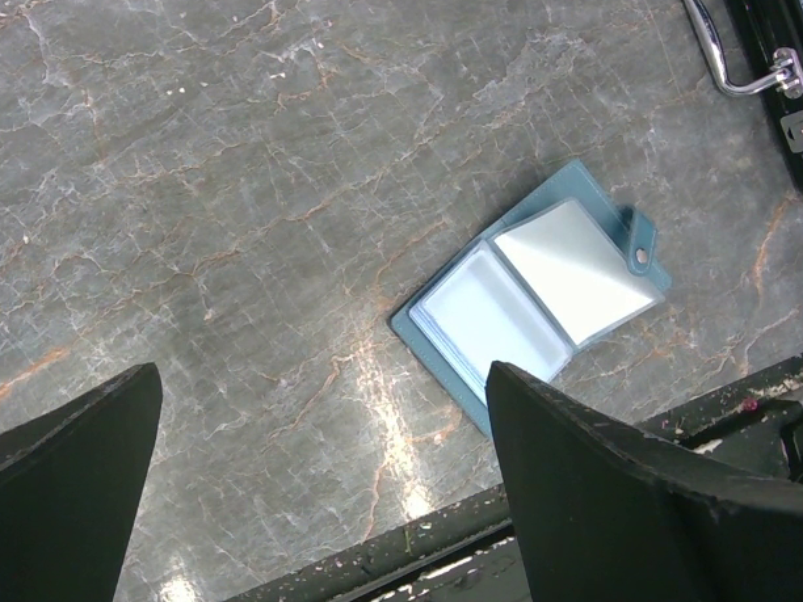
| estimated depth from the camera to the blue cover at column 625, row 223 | 34.7 centimetres |
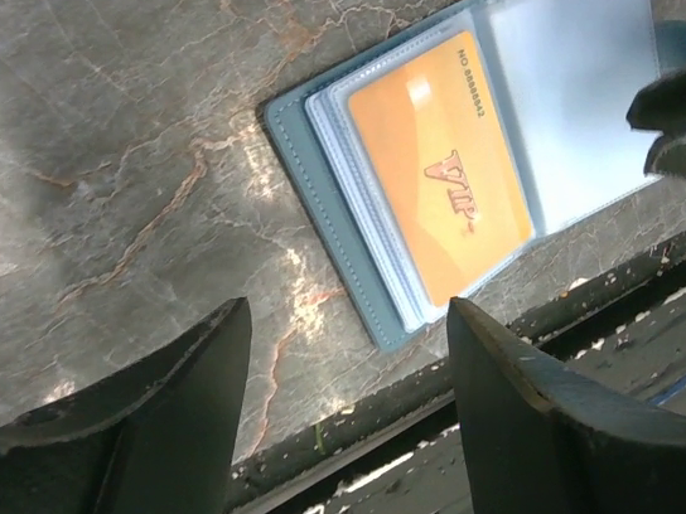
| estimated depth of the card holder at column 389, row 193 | 18.5 centimetres |
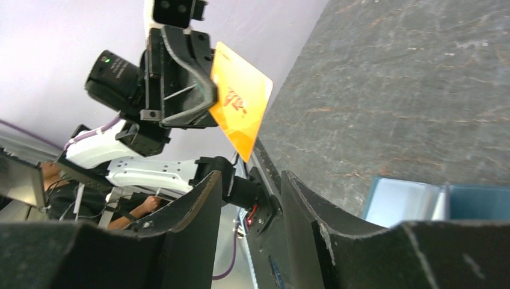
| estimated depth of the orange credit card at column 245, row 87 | 16.5 centimetres |
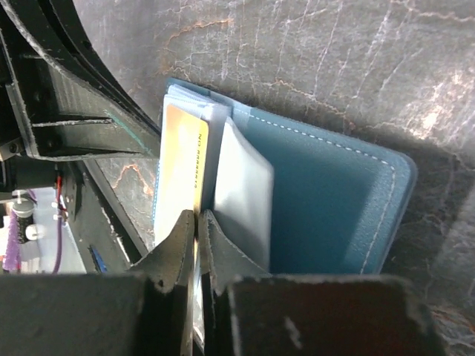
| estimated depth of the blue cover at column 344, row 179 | 10.5 centimetres |
